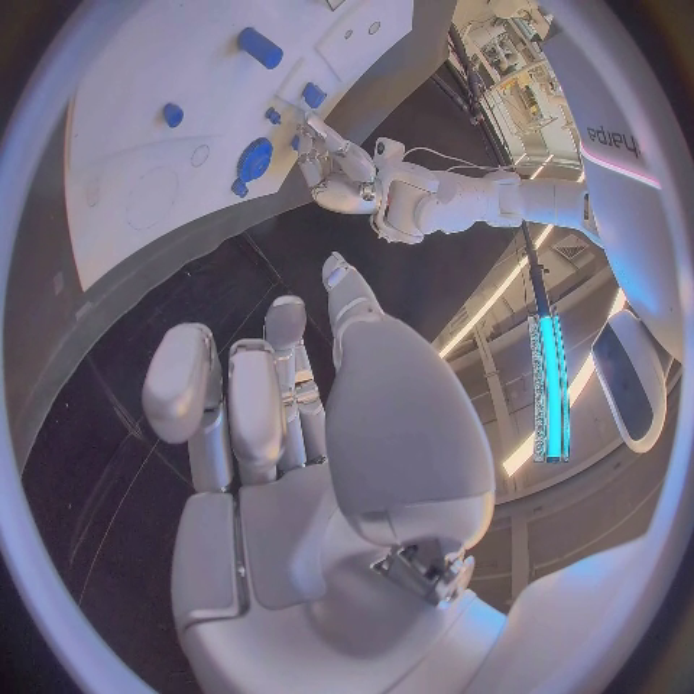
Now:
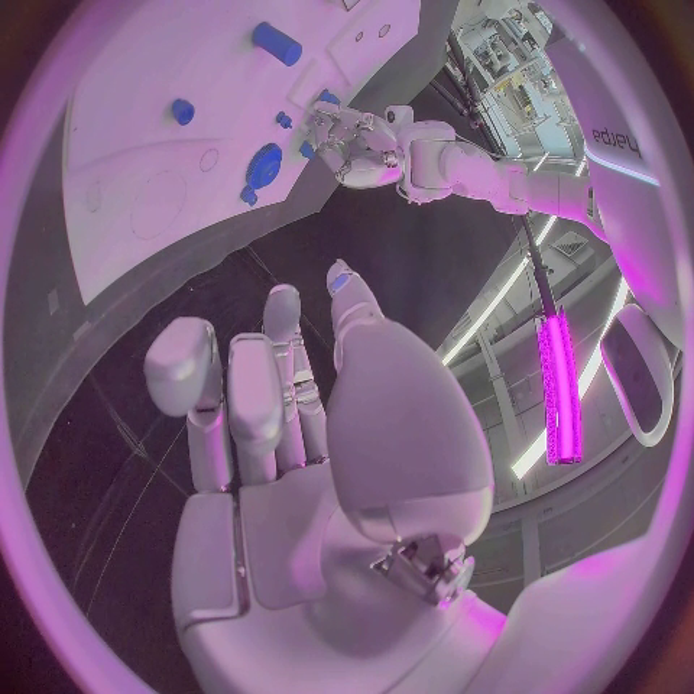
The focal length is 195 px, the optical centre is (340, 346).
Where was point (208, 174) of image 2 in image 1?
[200, 169]
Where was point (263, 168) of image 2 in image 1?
[253, 162]
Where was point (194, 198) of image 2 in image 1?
[187, 191]
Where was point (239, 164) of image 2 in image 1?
[229, 158]
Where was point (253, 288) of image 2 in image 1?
[249, 274]
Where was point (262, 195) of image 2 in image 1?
[253, 188]
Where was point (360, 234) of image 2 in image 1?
[357, 225]
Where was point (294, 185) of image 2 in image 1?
[287, 176]
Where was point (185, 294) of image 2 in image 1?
[182, 278]
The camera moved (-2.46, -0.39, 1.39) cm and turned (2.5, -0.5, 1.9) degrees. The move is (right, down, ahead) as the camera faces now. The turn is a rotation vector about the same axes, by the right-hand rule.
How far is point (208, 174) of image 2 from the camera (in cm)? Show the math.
In image 1: (200, 169)
Lens distortion: too large to triangulate
Estimated depth ≈ 14.9 cm
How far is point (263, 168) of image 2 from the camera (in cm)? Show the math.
In image 1: (253, 162)
Lens distortion: too large to triangulate
Estimated depth ≈ 20.7 cm
